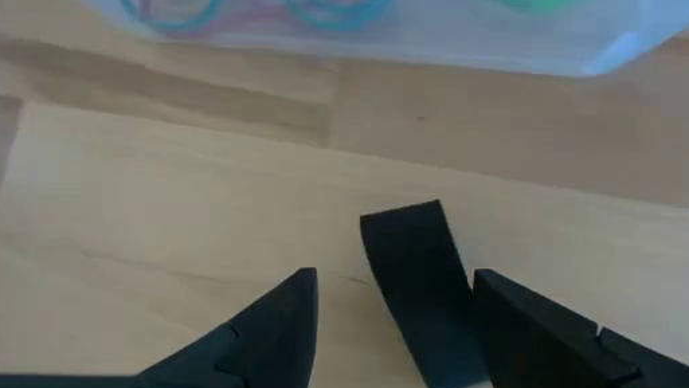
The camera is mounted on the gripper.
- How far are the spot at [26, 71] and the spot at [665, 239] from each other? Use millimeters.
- ~214 mm
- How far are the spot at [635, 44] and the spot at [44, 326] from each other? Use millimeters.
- ~206 mm
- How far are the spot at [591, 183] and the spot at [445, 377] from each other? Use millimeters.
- ~73 mm
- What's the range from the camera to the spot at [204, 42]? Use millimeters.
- ~147 mm
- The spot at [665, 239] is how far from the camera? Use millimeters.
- ~127 mm
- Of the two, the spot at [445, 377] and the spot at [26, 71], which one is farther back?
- the spot at [26, 71]
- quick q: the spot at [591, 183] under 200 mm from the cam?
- yes
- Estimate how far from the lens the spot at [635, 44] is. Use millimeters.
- ~136 mm
